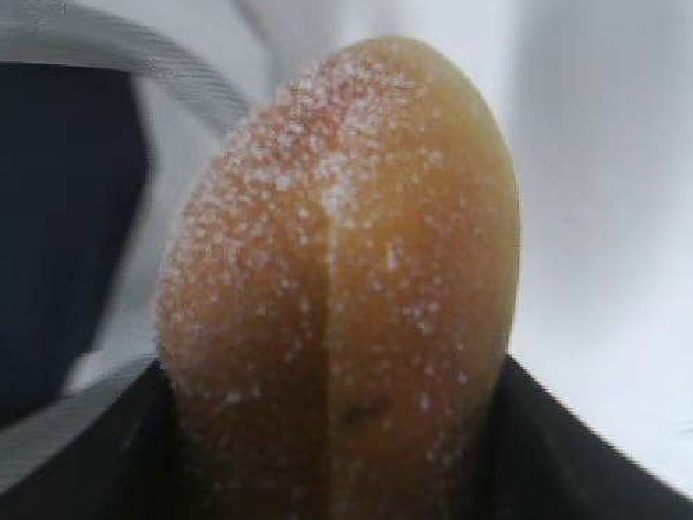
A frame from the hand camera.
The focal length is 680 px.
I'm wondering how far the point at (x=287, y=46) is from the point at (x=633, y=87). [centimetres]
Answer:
about 15.1 cm
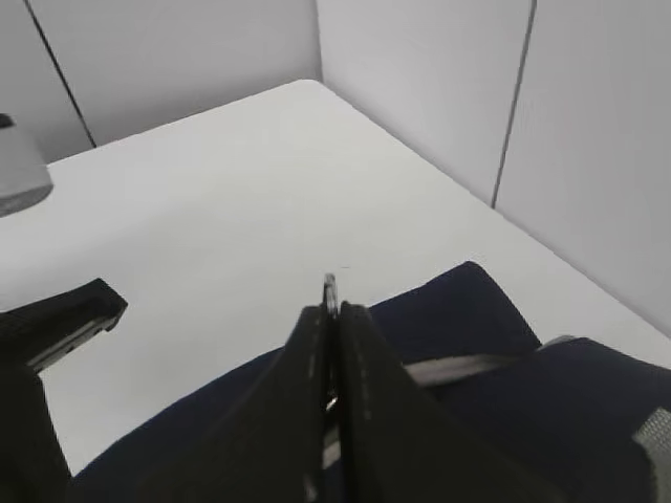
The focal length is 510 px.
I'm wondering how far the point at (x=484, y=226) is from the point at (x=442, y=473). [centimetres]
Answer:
about 54.2 cm
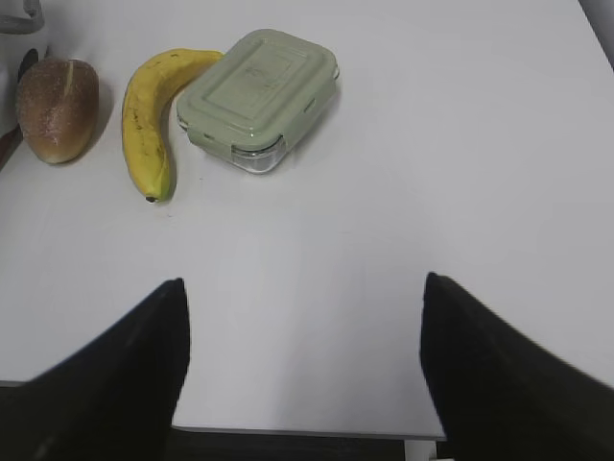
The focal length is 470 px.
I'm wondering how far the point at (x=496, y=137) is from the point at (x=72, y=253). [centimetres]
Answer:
about 38.8 cm
